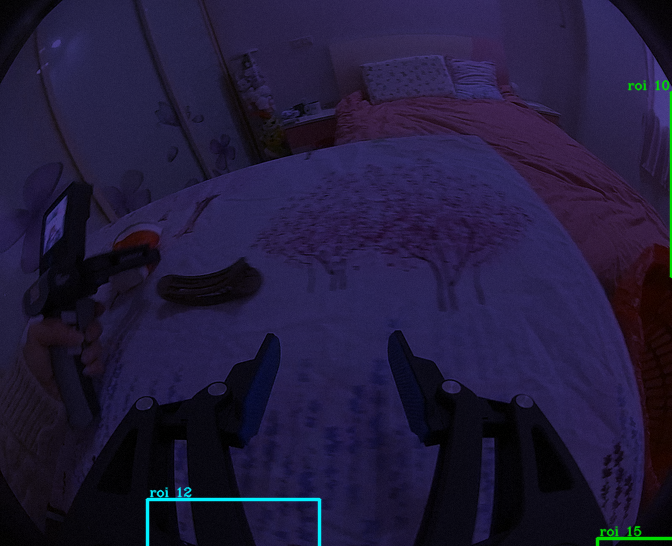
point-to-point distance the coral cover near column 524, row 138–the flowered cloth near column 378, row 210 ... 124 cm
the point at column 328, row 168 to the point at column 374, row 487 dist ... 34 cm
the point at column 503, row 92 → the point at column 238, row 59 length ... 217 cm
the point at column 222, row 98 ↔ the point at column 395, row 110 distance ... 134 cm
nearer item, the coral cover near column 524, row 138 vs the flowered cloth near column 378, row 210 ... the flowered cloth
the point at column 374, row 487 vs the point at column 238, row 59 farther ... the point at column 238, row 59
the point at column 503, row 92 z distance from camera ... 139 cm
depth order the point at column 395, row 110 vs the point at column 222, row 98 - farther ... the point at column 222, row 98
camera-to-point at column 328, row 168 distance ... 33 cm
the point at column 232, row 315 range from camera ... 19 cm
